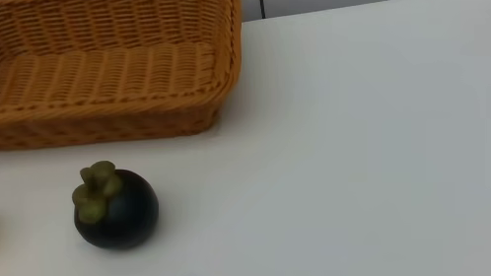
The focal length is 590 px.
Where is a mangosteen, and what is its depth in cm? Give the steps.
Pixel: (114, 201)
Opposite edges: (73, 193), (156, 223)
Size in pixels = √((156 - 73)² + (223 - 193)²) = 88 px
Real size ≈ 6.6 cm
Distance = focal length · real size / size in pixels = 590 · 6.6 / 88 = 44.2 cm
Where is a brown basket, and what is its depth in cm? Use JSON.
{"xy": [71, 68], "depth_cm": 64.7}
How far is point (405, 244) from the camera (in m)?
0.459
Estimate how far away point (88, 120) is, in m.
0.523
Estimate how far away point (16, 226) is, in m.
0.507
